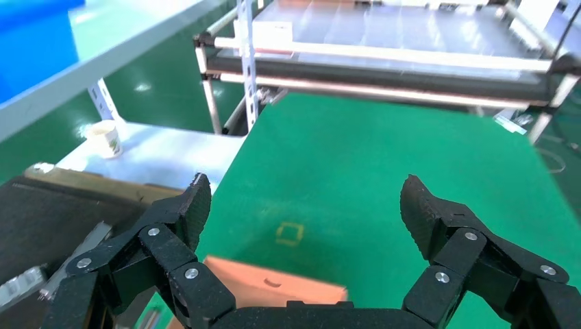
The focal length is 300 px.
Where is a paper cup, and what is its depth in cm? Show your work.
Location: (101, 133)
Endpoints: (98, 122), (108, 158)
Size in the image = √((108 − 98)² + (158 − 122)²) = 37 px
Physical size ≈ 9.8 cm
Depth = focal length × physical size ÷ size in the image = 300 × 9.8 ÷ 37 = 79.5 cm
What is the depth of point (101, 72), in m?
0.285
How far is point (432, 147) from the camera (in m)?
0.611
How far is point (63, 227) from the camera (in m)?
0.567
